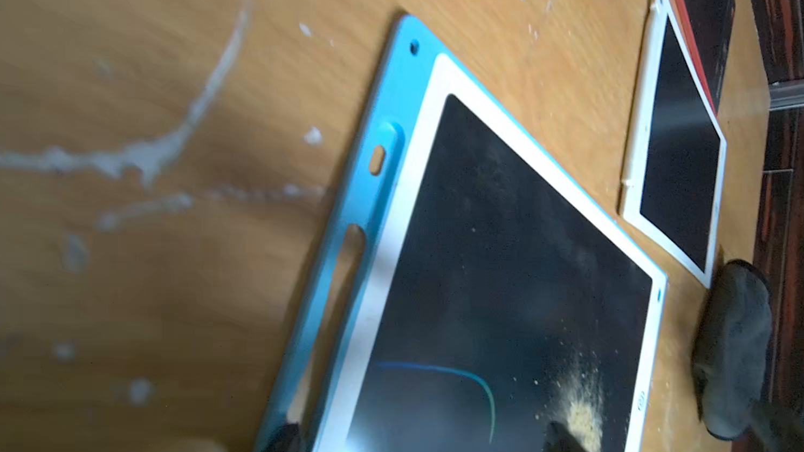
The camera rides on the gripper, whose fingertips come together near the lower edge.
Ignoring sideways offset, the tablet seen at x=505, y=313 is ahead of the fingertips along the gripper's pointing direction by 6.4 cm.
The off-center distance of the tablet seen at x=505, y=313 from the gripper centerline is 3.9 cm right.
